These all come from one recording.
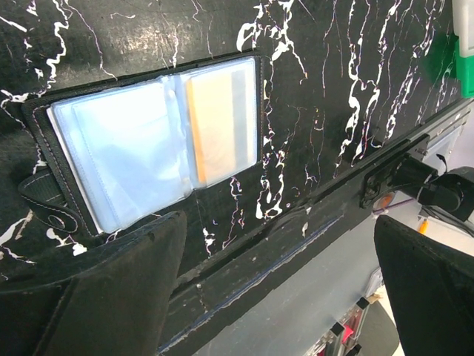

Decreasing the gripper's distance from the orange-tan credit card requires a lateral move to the left.
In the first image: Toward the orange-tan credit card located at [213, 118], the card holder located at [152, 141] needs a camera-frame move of 1.4 inches to the right, 0.8 inches up and 0.9 inches forward.
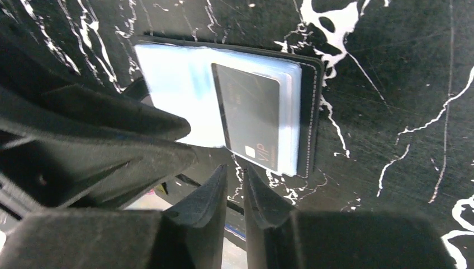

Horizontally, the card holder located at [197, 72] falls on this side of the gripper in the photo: left
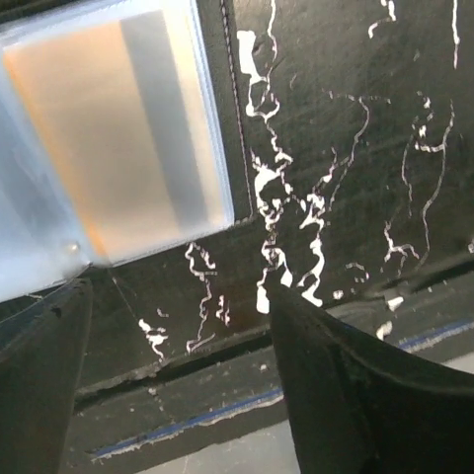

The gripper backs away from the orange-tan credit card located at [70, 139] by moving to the right.
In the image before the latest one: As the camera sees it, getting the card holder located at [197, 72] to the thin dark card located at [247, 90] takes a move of 1.4 inches to the right, 0.7 inches down and 0.7 inches back.
